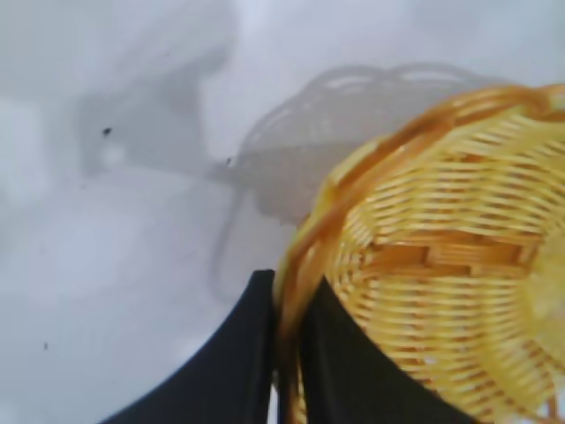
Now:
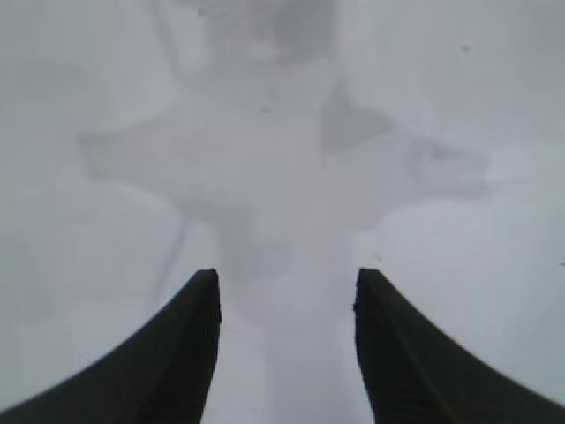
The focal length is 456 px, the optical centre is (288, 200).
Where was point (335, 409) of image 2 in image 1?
out of view
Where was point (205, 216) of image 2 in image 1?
out of view
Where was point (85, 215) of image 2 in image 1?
out of view
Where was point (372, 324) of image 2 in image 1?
on the gripper
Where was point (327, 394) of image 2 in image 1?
out of view
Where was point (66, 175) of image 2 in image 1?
out of view
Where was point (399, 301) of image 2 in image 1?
on the gripper
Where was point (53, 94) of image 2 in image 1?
out of view
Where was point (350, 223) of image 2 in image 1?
out of view
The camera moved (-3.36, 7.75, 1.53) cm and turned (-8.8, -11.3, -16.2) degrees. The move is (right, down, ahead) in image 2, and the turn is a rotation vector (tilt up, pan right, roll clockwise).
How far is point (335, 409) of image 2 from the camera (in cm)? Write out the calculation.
In image 1: out of view, so can't triangulate
Depth: about 26.5 cm
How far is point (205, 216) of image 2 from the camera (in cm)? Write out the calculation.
In image 1: out of view, so can't triangulate
Depth: about 21.3 cm
